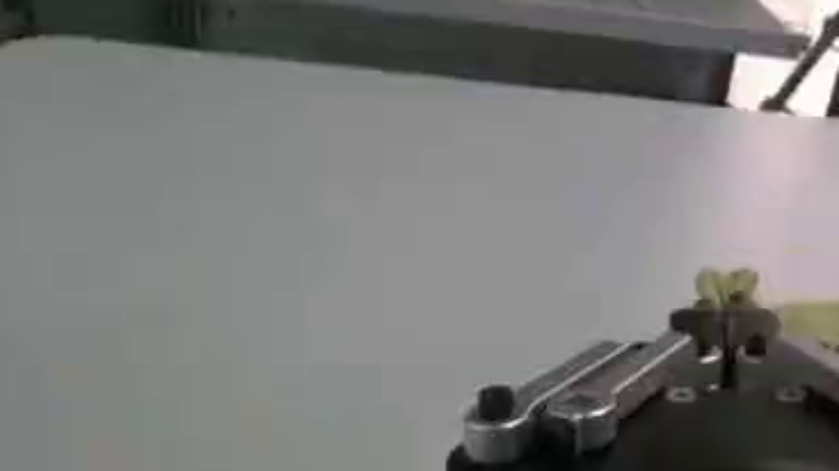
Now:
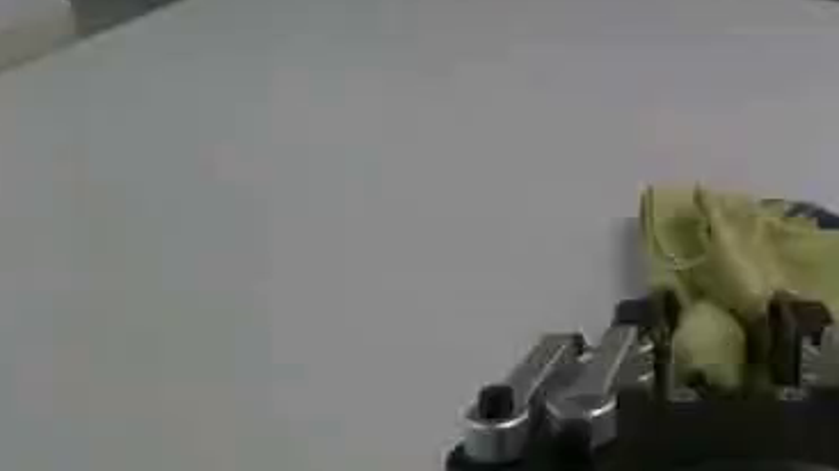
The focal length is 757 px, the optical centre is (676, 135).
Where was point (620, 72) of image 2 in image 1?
[490, 233]
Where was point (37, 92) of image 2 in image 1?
out of view
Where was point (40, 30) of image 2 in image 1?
out of view
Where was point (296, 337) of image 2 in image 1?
out of view
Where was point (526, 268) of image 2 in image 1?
out of view
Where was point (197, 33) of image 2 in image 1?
out of view
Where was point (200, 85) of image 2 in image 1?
out of view
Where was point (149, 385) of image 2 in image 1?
out of view
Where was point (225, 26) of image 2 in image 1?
out of view
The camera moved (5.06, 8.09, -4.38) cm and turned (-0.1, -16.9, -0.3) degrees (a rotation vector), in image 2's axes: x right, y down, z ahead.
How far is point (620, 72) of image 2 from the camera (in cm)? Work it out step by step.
Match in image 1: (490, 233)
Lens distortion: small
Corrected for the turn = (490, 233) rotated by (0.1, 16.9, 0.3) degrees = (716, 229)
Shift in y = 229 - 72 = 157 px
Pixels from centre = 229 - 135 = 94 px
Depth = (focal length × move down - pixels from centre × move ahead) / shift = (757 × 8.09 - 94 × (-4.38)) / 157 = (6124.13 - (-411.72)) / 157 = 6535.85 / 157 = 41.6 cm
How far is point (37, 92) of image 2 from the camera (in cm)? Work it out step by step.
Match in image 1: out of view, so can't triangulate
Estimated depth ≈ 32.8 cm
